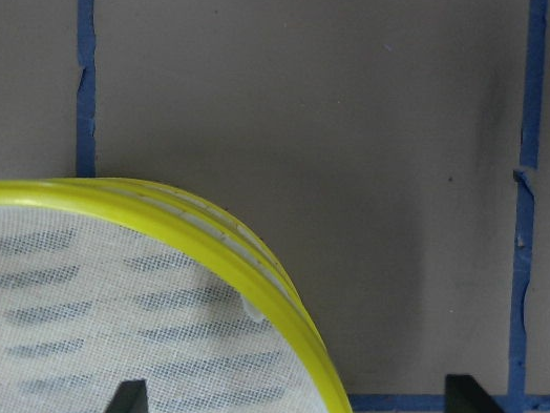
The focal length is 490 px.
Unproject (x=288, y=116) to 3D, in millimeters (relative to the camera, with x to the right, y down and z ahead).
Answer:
(7, -48, 260)

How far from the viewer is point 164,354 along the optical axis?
7.83 inches

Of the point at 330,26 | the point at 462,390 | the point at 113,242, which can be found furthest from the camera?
the point at 330,26

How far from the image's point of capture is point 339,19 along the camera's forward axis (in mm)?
259

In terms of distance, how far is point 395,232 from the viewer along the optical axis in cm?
26.8

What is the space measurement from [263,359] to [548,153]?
19.2 centimetres

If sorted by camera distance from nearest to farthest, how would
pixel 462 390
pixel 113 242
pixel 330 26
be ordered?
1. pixel 462 390
2. pixel 113 242
3. pixel 330 26

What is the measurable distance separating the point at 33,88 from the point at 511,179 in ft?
0.85

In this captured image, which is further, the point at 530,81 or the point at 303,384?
the point at 530,81

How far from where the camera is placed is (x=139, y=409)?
134mm

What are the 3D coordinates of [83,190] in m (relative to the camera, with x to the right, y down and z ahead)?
(-0.062, -0.005, 0.157)

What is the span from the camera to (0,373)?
0.20m

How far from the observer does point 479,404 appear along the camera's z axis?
128 mm

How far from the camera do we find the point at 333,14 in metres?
0.26

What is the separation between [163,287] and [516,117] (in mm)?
206

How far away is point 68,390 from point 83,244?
0.07 m

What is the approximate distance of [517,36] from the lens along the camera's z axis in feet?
0.87

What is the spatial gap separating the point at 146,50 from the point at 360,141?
122 mm

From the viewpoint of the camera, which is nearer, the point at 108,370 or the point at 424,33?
the point at 108,370

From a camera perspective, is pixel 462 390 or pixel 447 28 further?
pixel 447 28

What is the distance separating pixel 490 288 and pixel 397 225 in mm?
63

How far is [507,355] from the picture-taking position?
0.28m

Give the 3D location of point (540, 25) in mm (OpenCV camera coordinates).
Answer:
(141, -96, 265)
